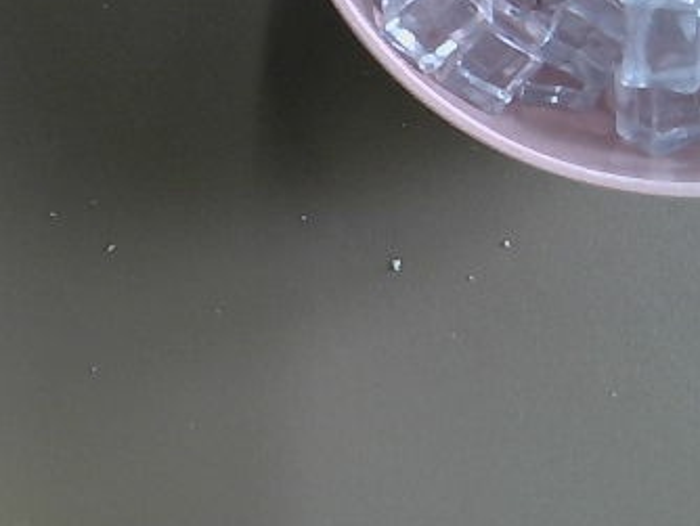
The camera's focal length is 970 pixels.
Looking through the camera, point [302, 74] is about 33.1 cm away.
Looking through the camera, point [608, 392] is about 34.2 cm away.
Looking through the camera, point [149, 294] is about 33.9 cm away.
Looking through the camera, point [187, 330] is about 34.0 cm away.
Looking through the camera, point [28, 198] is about 33.6 cm away.
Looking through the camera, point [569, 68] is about 28.3 cm away.
